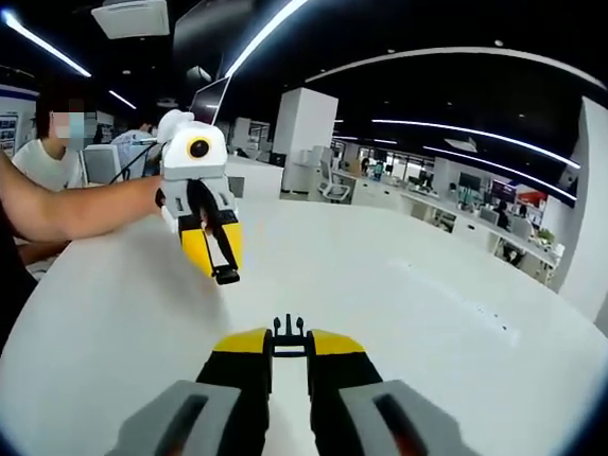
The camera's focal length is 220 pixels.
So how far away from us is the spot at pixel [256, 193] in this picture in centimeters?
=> 215.4 cm
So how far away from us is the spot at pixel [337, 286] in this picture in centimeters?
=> 29.8 cm
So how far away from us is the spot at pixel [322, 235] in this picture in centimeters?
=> 49.1 cm
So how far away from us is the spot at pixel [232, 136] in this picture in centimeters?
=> 530.6 cm
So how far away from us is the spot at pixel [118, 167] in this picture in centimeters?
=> 104.0 cm
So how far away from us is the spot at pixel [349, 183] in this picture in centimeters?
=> 352.2 cm
